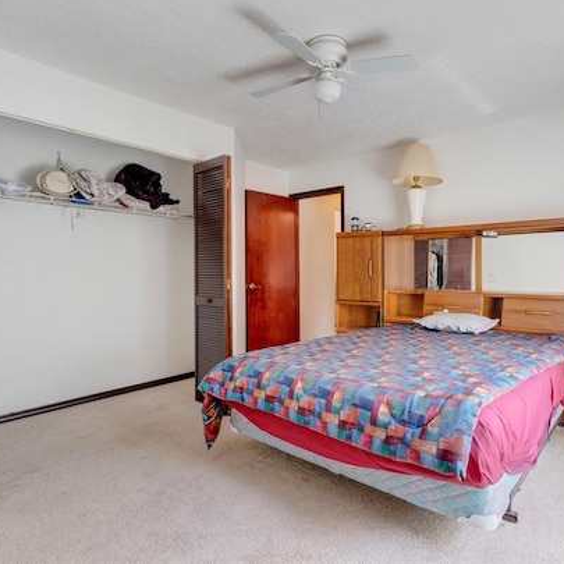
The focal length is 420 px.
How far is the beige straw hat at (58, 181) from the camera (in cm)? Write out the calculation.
Endpoints: (36, 182), (73, 182)
Physical size ≈ 30.2 cm
Apparent size = 73 − 36 = 37 px
Depth = focal length × physical size / apparent size = 420 × 30.2 / 37 = 342.8 cm
